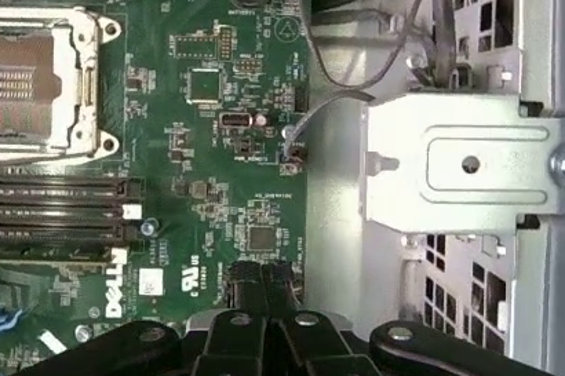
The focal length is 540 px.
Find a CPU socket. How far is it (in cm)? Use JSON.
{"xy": [7, 73], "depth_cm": 26.2}
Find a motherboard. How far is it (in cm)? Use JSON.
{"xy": [43, 161], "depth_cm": 26.3}
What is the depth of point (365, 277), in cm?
27.6
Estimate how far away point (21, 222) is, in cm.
25.9
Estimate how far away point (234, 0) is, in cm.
26.3
